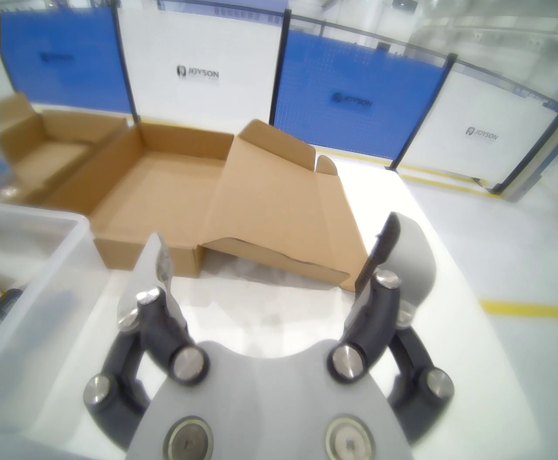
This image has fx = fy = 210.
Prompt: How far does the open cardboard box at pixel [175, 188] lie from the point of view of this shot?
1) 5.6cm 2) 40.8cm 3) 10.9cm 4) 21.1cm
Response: 2

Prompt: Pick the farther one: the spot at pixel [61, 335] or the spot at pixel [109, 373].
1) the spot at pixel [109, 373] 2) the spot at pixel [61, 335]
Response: 2

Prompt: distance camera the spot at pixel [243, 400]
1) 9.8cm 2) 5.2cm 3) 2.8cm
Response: 2

